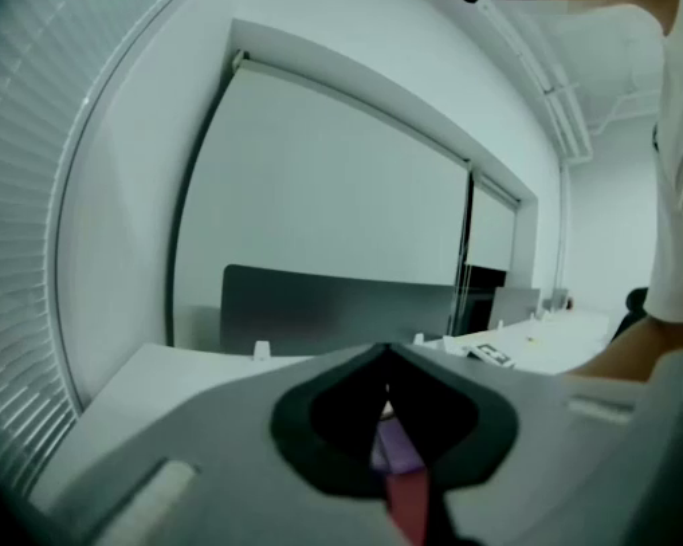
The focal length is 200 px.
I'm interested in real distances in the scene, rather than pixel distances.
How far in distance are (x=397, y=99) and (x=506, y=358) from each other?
1.055 metres

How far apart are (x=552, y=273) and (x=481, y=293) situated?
1.366m

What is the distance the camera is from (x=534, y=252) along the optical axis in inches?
50.97

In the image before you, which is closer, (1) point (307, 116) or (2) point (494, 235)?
(1) point (307, 116)

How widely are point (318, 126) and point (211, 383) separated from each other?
3.018 feet

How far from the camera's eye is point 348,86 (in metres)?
0.687

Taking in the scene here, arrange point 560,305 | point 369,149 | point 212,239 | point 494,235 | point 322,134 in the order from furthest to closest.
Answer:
point 560,305, point 494,235, point 369,149, point 322,134, point 212,239

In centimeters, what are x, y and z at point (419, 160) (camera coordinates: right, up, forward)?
(39.6, 59.0, 90.5)

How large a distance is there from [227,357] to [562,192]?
3650 millimetres

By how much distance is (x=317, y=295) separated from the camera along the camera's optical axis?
0.588 m

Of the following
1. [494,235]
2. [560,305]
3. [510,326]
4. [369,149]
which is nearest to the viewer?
[369,149]

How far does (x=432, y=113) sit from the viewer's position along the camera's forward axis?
739mm

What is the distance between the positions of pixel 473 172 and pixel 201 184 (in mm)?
1556

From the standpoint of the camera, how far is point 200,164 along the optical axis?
0.593m

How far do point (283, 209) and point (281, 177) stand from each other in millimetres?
122

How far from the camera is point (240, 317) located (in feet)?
1.735

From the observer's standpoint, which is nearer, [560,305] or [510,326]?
[510,326]

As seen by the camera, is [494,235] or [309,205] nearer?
[309,205]

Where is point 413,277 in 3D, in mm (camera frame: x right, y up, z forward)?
(366, -26, 991)

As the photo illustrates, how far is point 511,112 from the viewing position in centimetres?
98.1

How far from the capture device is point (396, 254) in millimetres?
931

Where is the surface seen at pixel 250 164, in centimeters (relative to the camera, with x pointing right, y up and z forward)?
(-34.2, 37.9, 65.5)

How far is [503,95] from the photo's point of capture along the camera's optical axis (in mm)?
927
